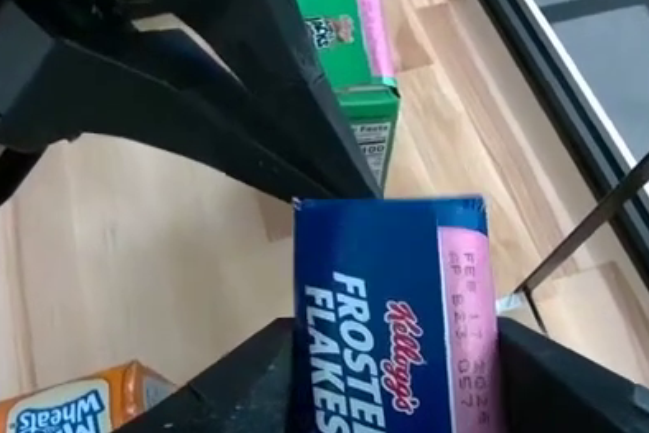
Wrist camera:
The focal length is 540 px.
[INFO] measured fingertip distance to the blue cereal box located at (397,381): 0.018 m
